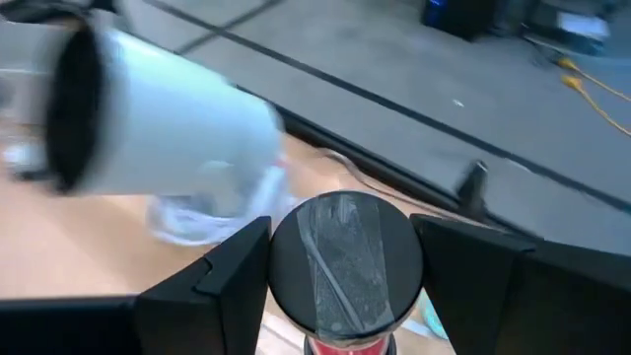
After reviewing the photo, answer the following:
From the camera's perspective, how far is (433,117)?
72.03 inches

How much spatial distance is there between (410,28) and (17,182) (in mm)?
2676

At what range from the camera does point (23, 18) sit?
1.650 ft

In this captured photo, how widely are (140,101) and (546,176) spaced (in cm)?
192.9

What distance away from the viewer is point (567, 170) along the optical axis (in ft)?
5.45

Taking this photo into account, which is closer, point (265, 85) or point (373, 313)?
point (373, 313)

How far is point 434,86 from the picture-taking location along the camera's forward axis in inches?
79.98

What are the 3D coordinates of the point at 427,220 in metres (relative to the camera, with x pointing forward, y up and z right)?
(0.092, -0.013, 0.033)

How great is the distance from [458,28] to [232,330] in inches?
112.71

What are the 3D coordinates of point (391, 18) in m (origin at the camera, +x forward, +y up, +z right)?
(2.570, 1.271, 0.625)

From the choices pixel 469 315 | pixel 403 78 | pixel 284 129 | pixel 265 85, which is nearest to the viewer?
pixel 469 315

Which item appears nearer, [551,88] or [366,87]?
[366,87]

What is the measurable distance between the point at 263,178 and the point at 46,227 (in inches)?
8.72

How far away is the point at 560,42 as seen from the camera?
2.54 m

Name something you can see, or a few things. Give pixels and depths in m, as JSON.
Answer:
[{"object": "red-sand timer", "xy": [345, 261], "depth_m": 0.092}]

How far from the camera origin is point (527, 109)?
1958 mm

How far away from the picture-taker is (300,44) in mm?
2219

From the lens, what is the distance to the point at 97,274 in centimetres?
28.6
